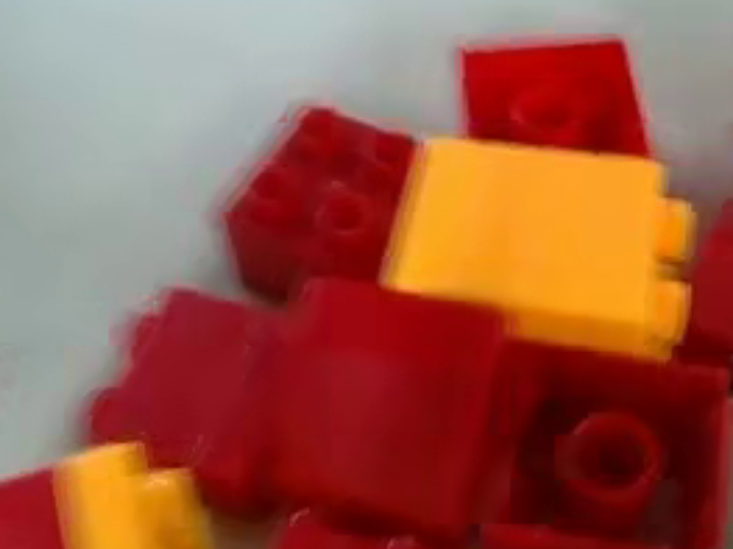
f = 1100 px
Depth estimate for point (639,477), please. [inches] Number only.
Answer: 5.7
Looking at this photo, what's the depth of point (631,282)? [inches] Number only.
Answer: 6.1
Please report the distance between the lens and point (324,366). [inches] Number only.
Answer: 6.1
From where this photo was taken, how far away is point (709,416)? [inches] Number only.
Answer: 6.0
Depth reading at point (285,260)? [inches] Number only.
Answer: 7.3
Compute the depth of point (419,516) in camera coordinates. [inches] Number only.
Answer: 5.6
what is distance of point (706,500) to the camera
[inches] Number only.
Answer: 5.8
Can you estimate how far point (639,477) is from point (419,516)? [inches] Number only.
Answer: 1.2
